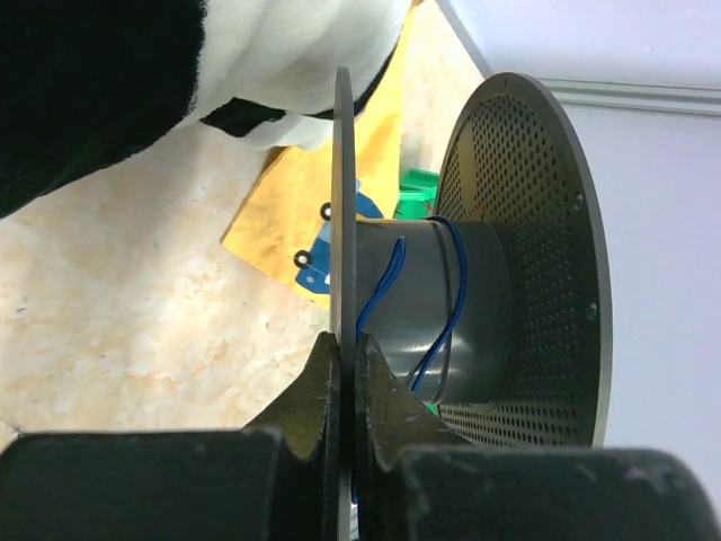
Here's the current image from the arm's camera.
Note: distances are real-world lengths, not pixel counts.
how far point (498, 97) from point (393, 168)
300 millimetres.
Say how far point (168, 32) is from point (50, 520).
127 millimetres.
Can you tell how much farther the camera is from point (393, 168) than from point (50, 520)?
457 millimetres.
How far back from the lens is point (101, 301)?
320 millimetres.
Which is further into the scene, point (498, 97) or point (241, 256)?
Point (241, 256).
